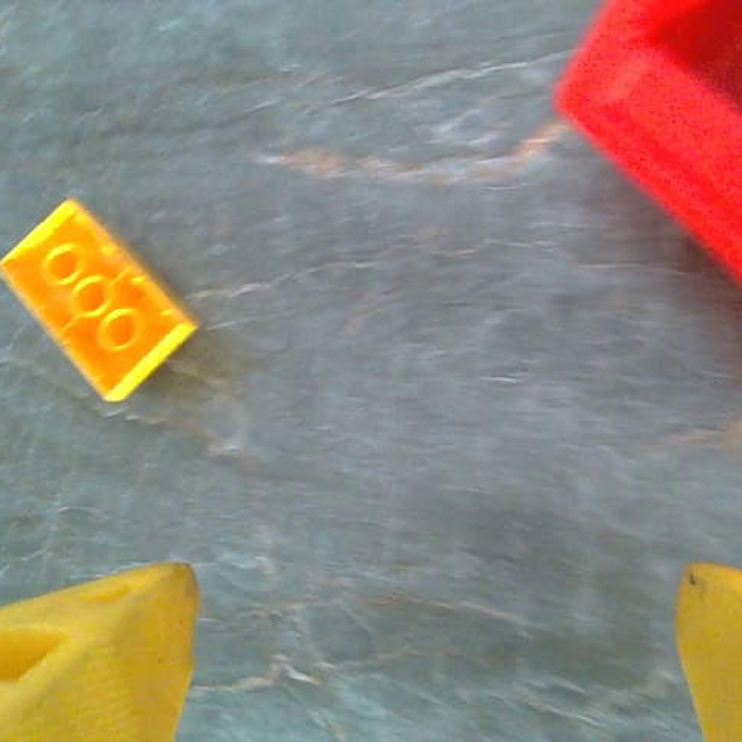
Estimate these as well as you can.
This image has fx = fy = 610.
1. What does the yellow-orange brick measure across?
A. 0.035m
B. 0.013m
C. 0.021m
A
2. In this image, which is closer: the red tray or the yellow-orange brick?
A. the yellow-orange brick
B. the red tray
B
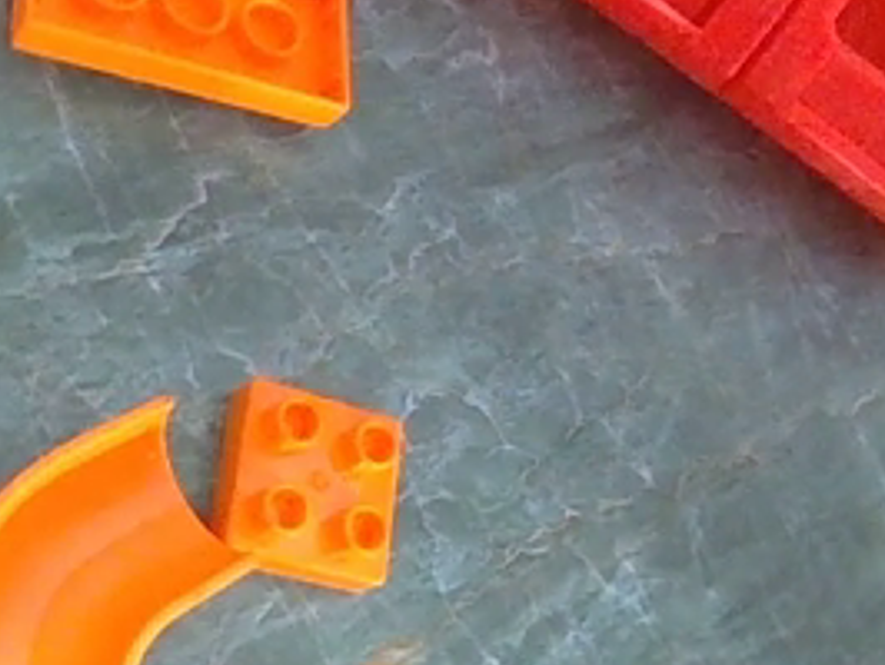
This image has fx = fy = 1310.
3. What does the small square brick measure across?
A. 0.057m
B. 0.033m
B
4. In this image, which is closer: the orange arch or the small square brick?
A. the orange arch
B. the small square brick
A
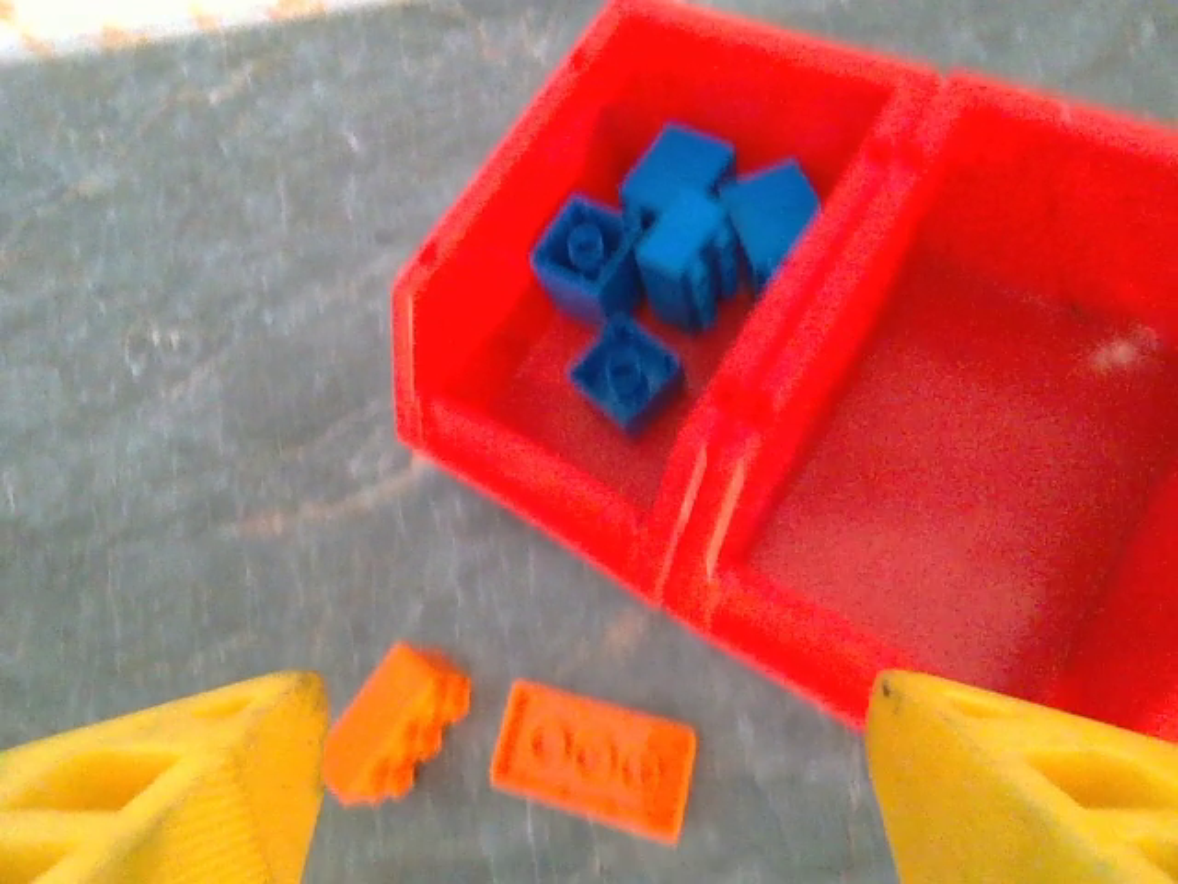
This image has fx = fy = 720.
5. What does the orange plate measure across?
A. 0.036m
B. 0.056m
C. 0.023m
A
